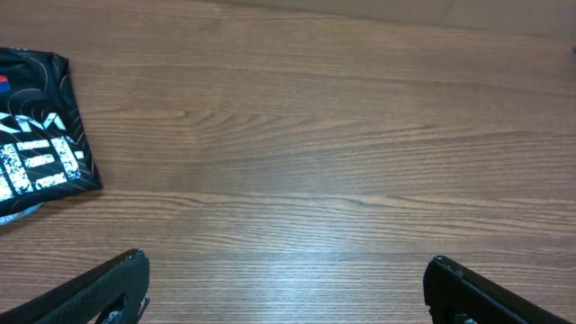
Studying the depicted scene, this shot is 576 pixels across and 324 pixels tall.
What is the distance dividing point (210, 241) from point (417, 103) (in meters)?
0.37

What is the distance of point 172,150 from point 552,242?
50.4 centimetres

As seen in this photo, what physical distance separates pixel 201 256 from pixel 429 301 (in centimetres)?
26.6

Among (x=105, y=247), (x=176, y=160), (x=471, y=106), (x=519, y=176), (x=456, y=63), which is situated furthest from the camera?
(x=456, y=63)

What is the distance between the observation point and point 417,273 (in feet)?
1.09

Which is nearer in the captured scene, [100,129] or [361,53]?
[100,129]

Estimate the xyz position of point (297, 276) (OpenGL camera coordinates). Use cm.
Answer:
(0.9, -12.3, -31.5)

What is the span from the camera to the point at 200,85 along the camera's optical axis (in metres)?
0.43

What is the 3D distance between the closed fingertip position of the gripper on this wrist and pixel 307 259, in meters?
0.24

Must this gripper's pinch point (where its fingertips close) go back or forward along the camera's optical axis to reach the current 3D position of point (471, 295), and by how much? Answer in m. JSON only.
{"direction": "back", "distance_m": 0.022}

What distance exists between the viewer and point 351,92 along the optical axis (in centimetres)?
46.1

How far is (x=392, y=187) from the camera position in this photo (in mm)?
386

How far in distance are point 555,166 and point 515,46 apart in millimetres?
283

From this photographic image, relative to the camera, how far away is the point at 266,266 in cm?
31.7

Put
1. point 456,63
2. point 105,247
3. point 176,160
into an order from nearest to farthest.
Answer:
point 105,247 < point 176,160 < point 456,63

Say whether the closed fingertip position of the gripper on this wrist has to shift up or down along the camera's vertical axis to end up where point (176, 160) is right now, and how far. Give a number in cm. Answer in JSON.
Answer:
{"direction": "up", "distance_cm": 3.7}

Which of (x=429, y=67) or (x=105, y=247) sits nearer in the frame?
(x=105, y=247)

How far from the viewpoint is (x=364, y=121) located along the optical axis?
1.427 feet

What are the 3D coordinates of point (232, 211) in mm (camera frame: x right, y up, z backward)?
(-66, -56, -343)

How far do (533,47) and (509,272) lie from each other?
493mm

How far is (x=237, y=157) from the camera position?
1.239 feet

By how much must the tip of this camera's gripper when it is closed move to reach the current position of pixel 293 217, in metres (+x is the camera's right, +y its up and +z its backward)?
(0.007, -0.031, -0.253)

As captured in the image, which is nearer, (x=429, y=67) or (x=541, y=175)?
(x=541, y=175)

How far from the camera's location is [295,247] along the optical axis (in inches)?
13.01

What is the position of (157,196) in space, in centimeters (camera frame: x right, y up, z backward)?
(-15.3, -3.9, -33.9)

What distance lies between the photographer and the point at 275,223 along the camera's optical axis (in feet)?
1.12

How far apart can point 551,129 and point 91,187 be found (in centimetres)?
66.8
